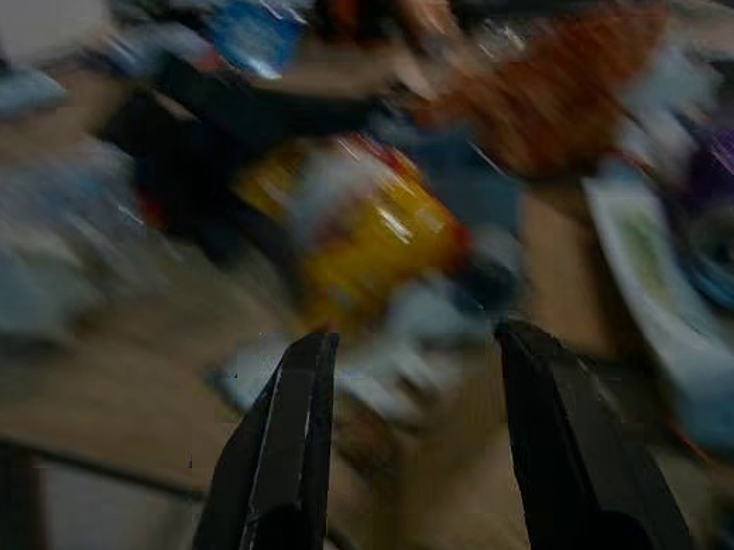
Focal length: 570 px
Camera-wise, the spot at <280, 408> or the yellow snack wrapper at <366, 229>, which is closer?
the spot at <280, 408>
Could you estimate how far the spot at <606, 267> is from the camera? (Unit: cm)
26.8 centimeters
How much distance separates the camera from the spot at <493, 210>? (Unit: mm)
262 millimeters
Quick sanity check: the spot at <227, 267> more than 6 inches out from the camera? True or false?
true
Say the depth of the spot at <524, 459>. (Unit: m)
0.094 meters
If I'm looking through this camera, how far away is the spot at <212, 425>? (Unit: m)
0.211 meters
